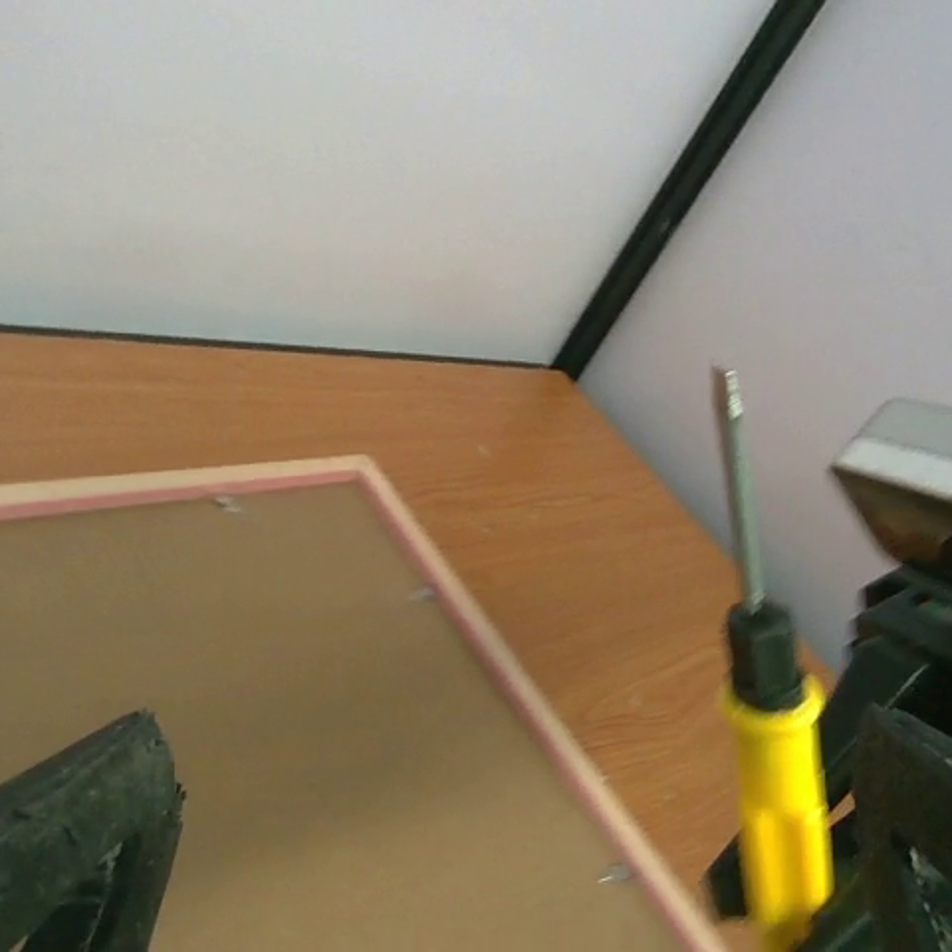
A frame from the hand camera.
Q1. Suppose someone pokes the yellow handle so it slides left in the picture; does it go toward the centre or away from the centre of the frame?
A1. toward the centre

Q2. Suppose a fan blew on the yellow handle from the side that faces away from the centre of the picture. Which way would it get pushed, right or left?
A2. left

